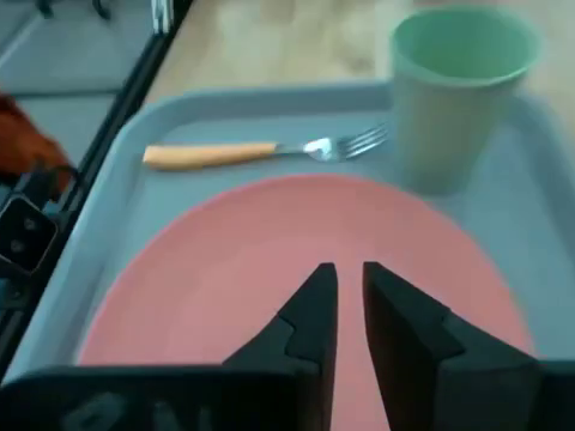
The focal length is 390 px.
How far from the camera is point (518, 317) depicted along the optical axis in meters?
0.200

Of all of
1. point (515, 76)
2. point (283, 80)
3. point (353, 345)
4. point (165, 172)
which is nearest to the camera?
point (515, 76)

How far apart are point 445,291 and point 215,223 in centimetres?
15.4

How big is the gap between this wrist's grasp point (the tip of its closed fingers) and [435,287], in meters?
0.142

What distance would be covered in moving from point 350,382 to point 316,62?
30.8cm

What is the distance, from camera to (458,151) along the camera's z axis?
0.239m

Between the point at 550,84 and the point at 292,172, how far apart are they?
255mm

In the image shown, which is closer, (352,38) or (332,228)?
(332,228)

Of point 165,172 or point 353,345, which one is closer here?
point 353,345

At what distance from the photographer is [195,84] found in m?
0.393

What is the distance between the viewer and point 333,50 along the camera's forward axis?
40.3cm

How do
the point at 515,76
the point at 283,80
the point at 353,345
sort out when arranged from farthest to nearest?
the point at 283,80 → the point at 353,345 → the point at 515,76

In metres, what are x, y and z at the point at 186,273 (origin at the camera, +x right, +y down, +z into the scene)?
(-0.064, 0.037, 0.254)

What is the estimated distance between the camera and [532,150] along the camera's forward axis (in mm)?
287

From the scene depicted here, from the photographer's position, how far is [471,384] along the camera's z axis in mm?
48

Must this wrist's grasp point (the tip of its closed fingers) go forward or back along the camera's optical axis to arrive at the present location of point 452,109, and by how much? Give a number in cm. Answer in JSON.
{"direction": "forward", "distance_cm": 10.1}

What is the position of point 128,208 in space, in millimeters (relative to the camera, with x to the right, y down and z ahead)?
(-119, -5, 302)

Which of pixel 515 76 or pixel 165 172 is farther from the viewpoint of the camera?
pixel 165 172

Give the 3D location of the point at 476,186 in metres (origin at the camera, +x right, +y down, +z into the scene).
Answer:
(0.141, -0.022, 0.279)

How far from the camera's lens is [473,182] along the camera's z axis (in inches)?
11.07

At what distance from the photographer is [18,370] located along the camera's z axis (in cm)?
21.7

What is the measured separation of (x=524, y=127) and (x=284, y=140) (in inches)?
7.69

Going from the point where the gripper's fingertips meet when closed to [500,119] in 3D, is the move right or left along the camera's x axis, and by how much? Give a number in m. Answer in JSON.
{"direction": "right", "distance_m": 0.107}

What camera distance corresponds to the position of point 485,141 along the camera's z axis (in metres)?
0.235

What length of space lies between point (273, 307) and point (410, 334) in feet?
0.588

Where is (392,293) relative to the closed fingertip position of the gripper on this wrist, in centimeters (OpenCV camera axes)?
(0.4, -0.1, -2.4)

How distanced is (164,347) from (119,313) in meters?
0.034
